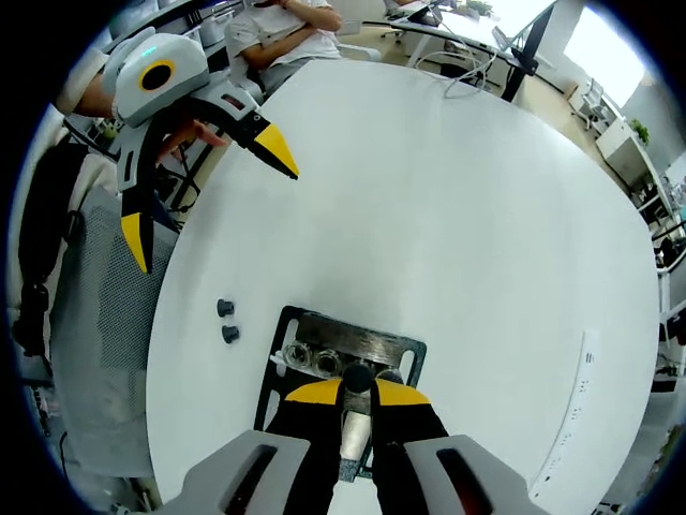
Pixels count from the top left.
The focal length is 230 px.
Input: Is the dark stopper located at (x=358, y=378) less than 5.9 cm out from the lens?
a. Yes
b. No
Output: b.
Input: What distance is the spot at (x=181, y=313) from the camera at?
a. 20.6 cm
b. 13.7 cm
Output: a.
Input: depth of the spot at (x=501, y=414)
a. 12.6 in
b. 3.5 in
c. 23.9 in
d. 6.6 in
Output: d.
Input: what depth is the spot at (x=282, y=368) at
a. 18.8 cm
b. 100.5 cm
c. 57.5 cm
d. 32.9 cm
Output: a.
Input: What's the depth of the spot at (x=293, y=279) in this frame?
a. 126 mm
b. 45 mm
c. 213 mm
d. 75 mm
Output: c.
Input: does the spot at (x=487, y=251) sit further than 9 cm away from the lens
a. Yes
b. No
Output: a.
